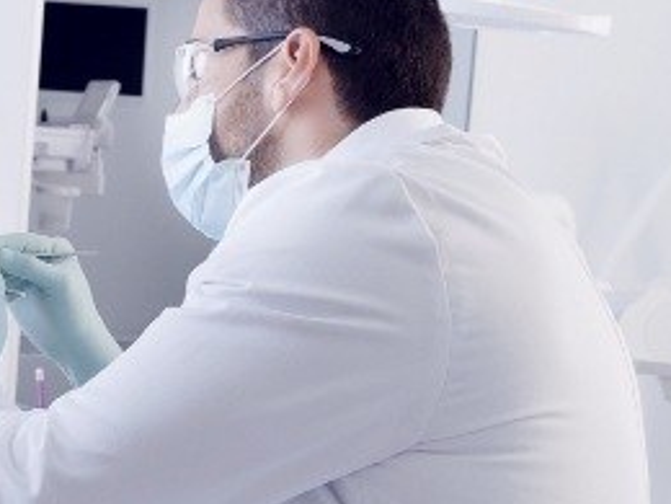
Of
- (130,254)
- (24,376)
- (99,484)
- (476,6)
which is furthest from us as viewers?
(130,254)

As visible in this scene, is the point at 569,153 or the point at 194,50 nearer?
the point at 194,50

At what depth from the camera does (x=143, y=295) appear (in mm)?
6161

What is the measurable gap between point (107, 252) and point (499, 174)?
4.84 meters

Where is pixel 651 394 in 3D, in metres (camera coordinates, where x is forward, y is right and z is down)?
(3.80, 0.60, 0.27)

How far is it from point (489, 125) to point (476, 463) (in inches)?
96.3

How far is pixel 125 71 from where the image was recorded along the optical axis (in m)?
5.93

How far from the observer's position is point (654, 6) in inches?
148

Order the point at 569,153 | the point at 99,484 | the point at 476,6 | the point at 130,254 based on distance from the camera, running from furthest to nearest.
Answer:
the point at 130,254, the point at 569,153, the point at 476,6, the point at 99,484

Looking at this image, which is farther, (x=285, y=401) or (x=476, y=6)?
(x=476, y=6)

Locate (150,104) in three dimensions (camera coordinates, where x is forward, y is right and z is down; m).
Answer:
(6.04, -0.57, -0.45)

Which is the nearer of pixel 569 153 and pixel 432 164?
pixel 432 164

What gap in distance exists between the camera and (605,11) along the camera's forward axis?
3.73 meters

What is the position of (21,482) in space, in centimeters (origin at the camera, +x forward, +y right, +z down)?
(119, -19, 14)

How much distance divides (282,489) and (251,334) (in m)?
0.10

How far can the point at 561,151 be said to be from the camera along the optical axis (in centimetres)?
371

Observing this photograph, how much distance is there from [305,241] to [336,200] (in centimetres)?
4

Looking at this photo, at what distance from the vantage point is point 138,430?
3.88ft

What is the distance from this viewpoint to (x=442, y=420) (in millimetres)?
1233

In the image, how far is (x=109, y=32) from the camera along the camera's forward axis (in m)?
5.87

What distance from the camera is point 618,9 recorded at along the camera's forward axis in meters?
3.75

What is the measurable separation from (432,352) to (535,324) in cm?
8

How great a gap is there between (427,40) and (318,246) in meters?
0.32
